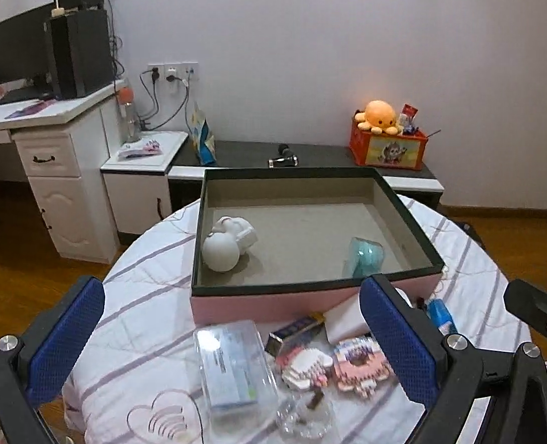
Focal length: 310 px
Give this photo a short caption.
Robot gripper over a cluttered table
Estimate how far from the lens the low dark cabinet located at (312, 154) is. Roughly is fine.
1379 mm
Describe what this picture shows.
A gripper with blue pads reaches over a table with a white patterned cloth, where a large open box holding a white object and a teal item sits behind various small items, with cabinets and a red box topped by an orange plush toy in the background.
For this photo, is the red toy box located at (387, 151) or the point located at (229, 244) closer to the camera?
the point located at (229, 244)
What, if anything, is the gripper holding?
Nothing, it looks empty
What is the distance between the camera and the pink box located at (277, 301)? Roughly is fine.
298 mm
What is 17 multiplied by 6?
102
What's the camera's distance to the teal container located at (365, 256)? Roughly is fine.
335 mm
